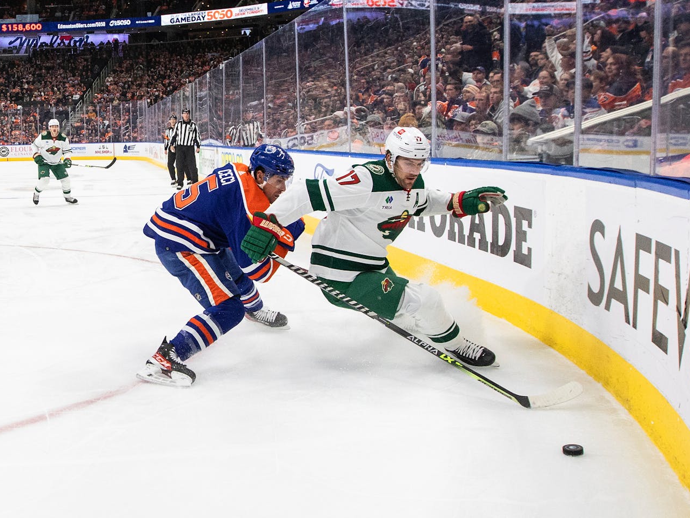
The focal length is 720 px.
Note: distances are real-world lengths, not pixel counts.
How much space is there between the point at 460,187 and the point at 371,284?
59.3 inches

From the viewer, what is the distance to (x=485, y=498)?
5.90 feet

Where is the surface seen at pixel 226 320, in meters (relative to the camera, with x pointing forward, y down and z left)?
(2.81, 0.24, 0.46)

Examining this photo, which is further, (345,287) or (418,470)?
(345,287)

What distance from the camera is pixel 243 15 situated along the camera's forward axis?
2483 centimetres

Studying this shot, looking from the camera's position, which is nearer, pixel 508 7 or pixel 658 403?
pixel 658 403

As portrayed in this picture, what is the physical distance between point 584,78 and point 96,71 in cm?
2878

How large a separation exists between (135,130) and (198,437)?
861 inches

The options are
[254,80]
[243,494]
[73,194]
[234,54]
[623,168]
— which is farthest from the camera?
[234,54]

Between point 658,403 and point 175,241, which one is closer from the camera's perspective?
point 658,403

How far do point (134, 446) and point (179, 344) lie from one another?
2.03 ft

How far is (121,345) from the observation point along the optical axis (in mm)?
3244

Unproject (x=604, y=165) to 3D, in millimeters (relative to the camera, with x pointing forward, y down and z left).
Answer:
(2806, -363, -1012)

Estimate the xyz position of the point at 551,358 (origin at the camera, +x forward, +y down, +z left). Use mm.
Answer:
(2955, 406, -848)

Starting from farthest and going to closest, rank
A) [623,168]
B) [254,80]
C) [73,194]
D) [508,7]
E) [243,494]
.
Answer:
[73,194] > [254,80] > [508,7] > [623,168] > [243,494]

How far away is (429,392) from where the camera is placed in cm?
260

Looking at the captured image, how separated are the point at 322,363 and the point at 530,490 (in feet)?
4.14

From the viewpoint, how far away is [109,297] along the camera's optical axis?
420cm

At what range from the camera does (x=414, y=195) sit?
2853 mm

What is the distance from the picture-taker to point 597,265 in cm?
267

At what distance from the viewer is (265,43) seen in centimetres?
862

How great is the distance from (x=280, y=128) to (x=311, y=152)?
1.29 meters

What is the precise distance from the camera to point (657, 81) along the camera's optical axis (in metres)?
2.41
